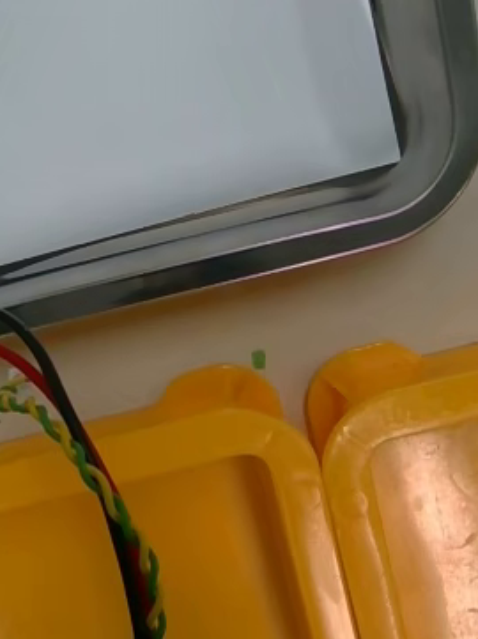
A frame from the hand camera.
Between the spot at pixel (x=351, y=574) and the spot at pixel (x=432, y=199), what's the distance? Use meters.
0.126 m
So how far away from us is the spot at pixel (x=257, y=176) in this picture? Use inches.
10.3 in
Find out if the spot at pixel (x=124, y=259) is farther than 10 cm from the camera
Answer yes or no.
yes
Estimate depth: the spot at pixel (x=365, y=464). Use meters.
0.224 m
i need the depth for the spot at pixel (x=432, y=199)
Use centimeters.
24.0 cm
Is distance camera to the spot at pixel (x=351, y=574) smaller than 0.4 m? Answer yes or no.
yes
